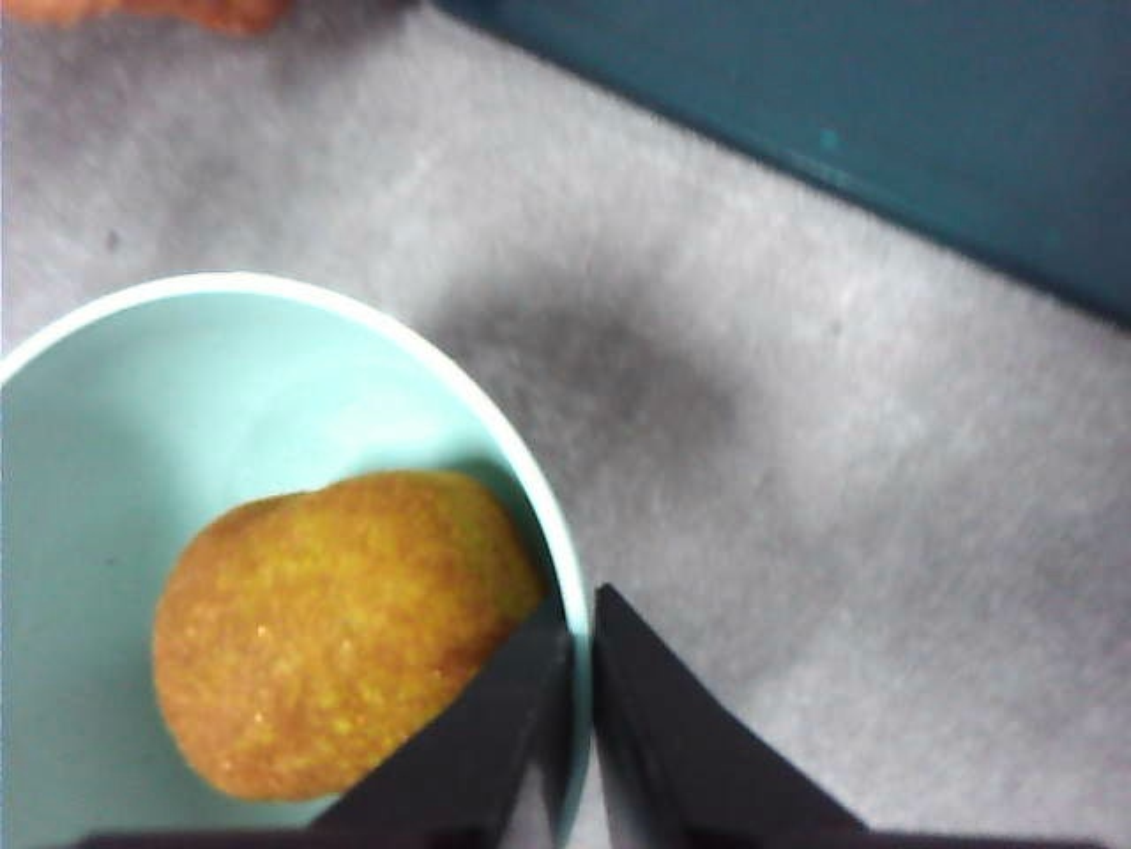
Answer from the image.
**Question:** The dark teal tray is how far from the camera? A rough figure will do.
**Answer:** 17cm

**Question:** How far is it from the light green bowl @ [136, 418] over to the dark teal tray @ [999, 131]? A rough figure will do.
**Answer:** 18cm

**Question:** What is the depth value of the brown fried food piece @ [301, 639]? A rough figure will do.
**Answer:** 13cm

